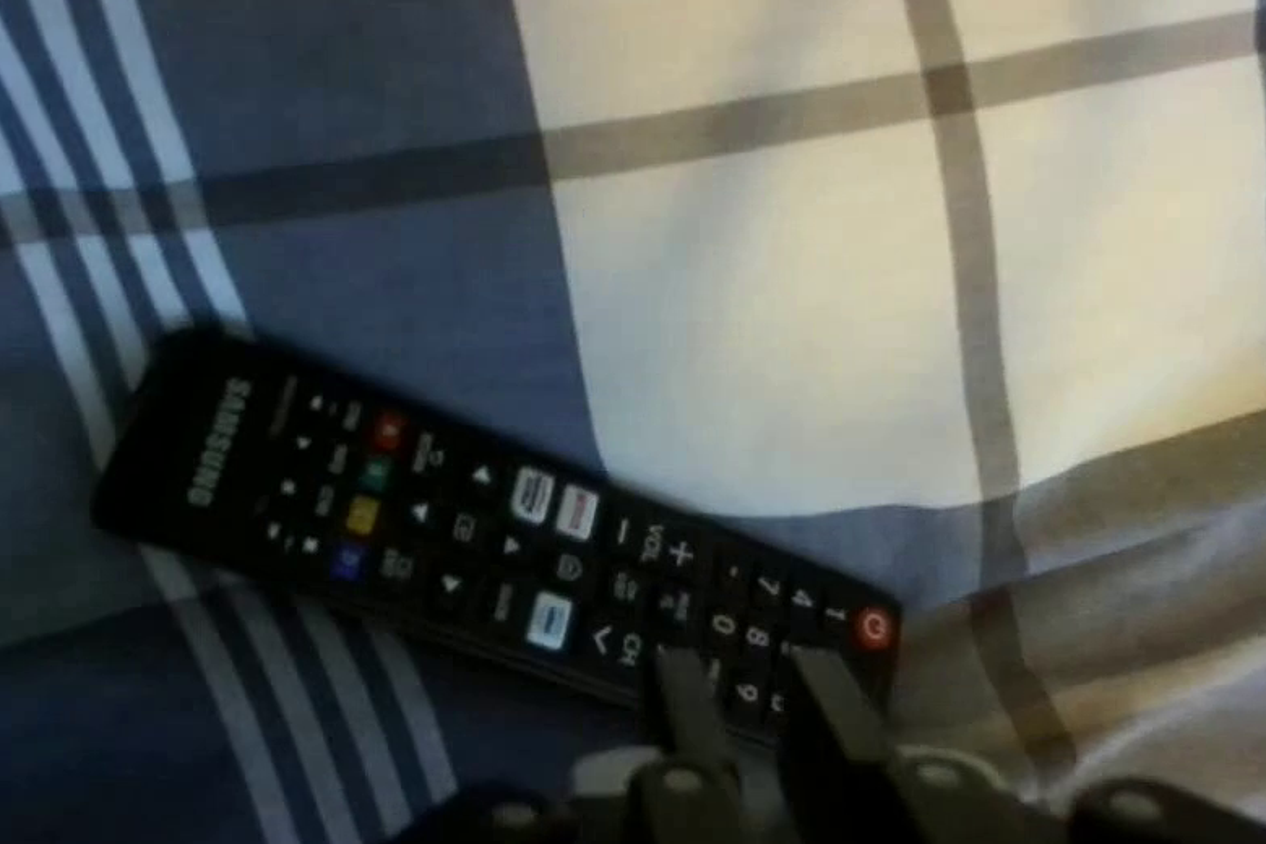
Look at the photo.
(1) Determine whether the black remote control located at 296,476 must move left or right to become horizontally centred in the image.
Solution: right
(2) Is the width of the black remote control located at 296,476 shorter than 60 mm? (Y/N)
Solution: Y
